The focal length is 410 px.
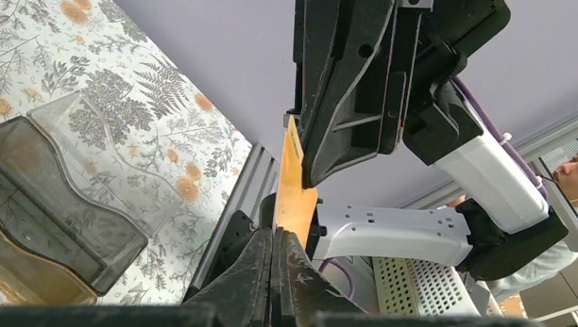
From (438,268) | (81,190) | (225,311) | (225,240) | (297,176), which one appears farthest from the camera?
(438,268)

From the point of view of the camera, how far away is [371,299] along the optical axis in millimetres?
824

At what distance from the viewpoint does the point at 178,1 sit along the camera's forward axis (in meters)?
0.695

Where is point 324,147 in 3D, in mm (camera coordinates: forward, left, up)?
(206, -18, 8)

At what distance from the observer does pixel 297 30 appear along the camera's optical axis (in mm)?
253

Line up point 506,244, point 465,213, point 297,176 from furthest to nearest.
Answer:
point 465,213 → point 506,244 → point 297,176

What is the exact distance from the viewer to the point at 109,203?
0.456 metres

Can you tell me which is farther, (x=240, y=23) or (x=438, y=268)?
(x=438, y=268)

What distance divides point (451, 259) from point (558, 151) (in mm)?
345

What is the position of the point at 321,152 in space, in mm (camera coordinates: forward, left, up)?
(203, -16, 5)

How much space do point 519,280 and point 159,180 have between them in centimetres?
135.3

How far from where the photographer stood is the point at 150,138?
0.572 metres

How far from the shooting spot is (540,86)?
0.675 meters

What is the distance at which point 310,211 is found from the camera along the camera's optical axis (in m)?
0.216

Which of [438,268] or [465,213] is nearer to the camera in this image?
[465,213]

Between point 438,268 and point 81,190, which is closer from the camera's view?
point 81,190

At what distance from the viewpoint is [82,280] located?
315mm

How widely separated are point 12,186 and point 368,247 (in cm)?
38.8

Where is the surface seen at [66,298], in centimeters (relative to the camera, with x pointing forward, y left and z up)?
(33.2, 18.9, -11.5)

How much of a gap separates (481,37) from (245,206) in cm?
44.3

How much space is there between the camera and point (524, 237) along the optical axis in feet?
1.515

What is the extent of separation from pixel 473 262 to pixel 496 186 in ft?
0.405

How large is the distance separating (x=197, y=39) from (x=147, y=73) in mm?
122
